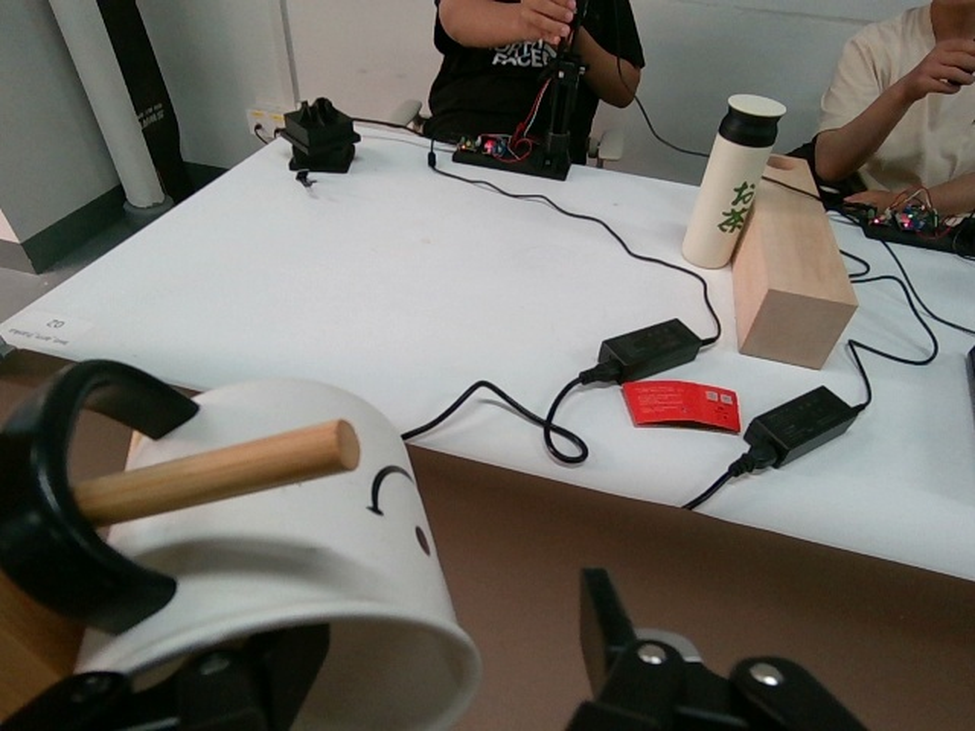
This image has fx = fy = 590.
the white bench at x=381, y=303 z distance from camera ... 70cm
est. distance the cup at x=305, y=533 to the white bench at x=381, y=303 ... 58cm
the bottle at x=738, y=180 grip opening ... 7cm
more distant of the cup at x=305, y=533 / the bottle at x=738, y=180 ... the bottle
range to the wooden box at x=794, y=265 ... 66cm
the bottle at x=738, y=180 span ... 22cm
